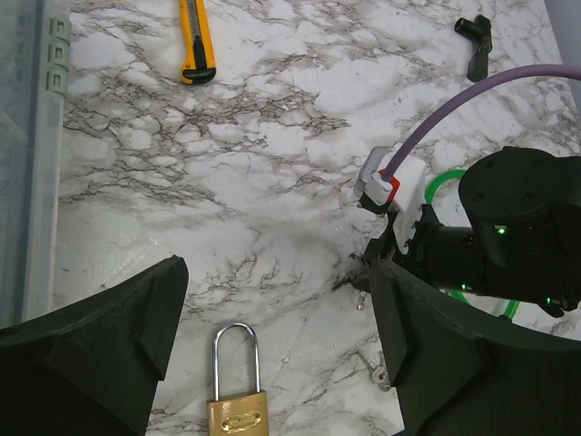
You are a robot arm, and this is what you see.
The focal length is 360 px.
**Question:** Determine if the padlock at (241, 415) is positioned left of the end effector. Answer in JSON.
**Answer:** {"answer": true}

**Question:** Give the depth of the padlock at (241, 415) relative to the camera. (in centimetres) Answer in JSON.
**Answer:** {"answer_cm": 32.9}

